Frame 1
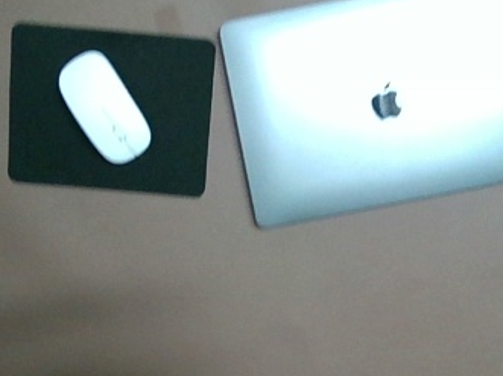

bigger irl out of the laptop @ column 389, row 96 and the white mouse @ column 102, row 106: the laptop
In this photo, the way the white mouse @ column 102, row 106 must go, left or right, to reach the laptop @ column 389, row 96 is right.
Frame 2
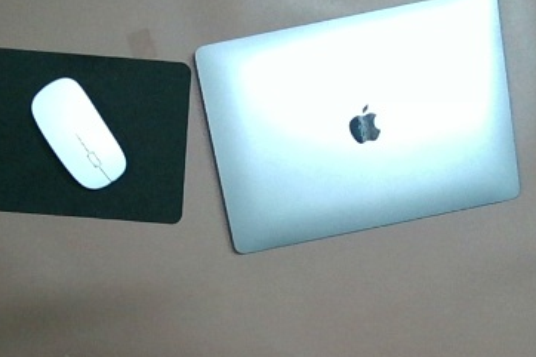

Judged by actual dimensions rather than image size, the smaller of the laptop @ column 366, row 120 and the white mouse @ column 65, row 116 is the white mouse.
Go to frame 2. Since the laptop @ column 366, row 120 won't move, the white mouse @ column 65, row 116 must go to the right in the image to meet it.
